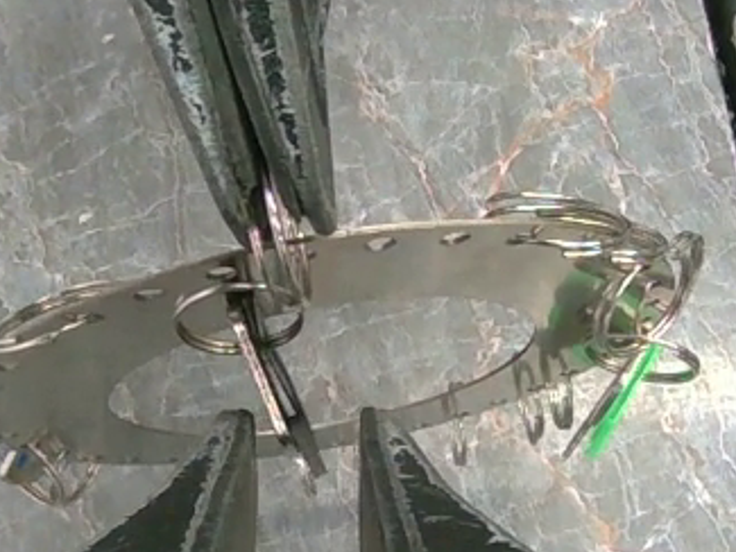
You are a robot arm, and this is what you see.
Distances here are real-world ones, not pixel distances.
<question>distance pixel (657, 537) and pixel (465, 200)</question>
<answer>12.4 centimeters</answer>
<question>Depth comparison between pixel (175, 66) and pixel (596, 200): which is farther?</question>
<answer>pixel (596, 200)</answer>
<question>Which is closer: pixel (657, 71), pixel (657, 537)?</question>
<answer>pixel (657, 537)</answer>
